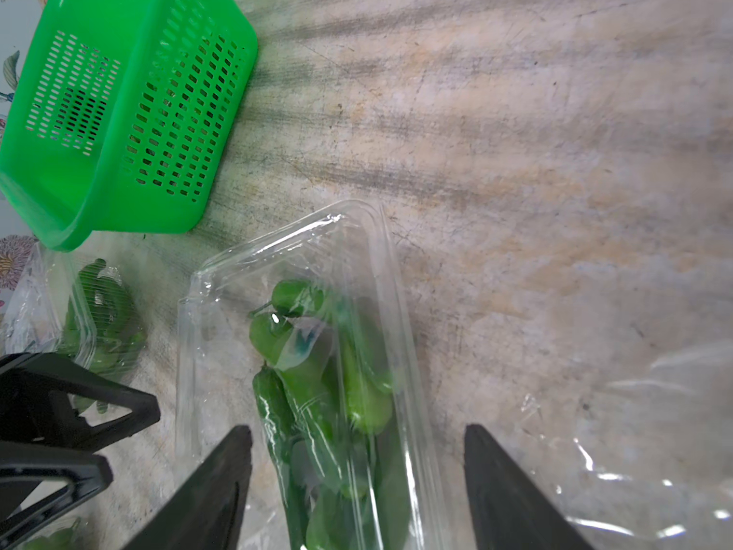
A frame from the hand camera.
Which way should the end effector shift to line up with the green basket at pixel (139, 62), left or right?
left
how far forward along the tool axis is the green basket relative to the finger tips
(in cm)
18.7 centimetres
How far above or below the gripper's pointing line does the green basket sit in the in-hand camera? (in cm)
up by 10.4 centimetres
